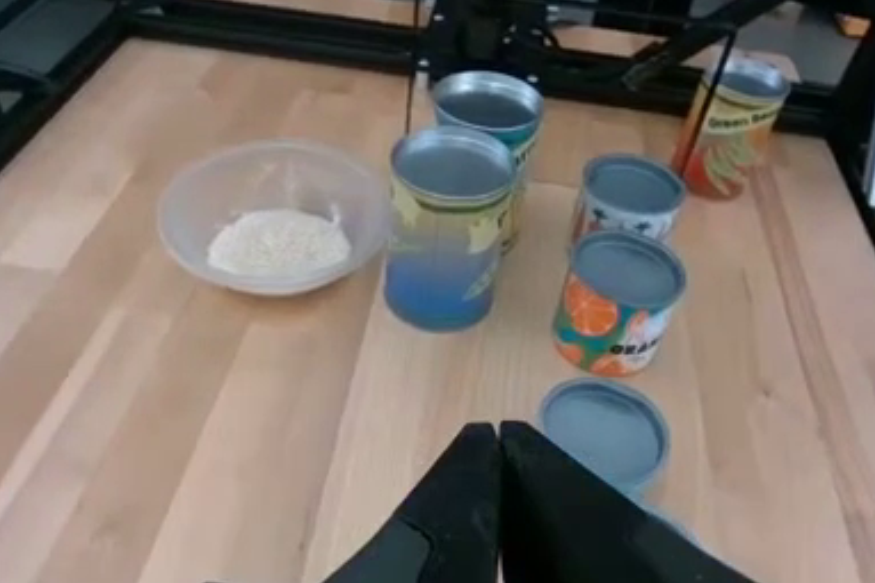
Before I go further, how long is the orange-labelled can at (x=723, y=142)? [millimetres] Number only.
114
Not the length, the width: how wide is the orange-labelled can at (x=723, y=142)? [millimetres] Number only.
70
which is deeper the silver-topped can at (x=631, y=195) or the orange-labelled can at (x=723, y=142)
orange-labelled can
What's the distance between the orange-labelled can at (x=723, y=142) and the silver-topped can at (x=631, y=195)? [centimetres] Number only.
19.2
